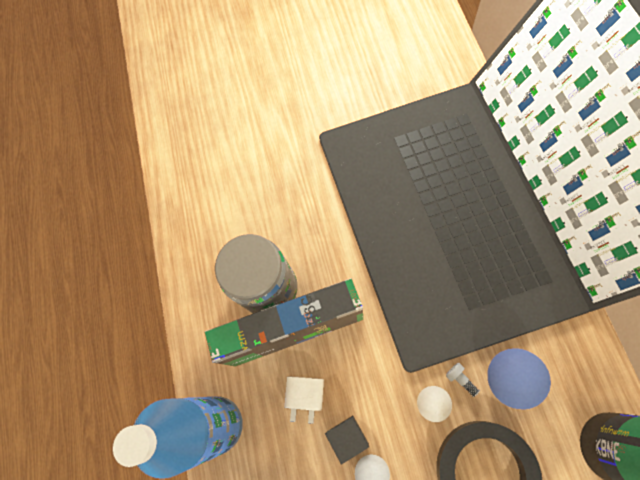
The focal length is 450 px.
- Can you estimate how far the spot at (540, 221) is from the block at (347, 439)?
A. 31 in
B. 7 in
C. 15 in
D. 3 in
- C
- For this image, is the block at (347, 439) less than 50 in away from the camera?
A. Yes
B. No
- A
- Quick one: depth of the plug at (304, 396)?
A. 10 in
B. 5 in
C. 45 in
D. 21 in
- D
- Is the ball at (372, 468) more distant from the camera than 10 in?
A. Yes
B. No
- A
